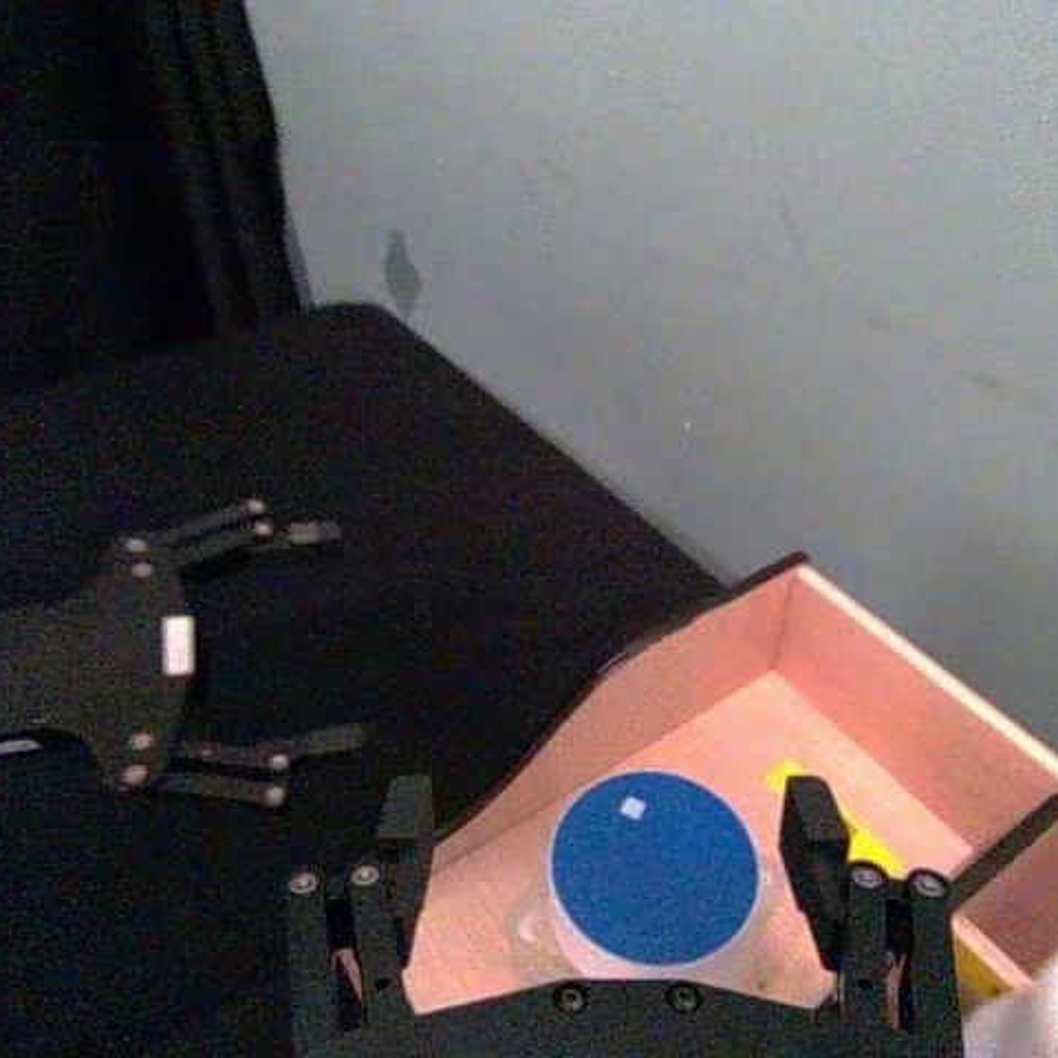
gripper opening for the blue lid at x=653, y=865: 50 millimetres
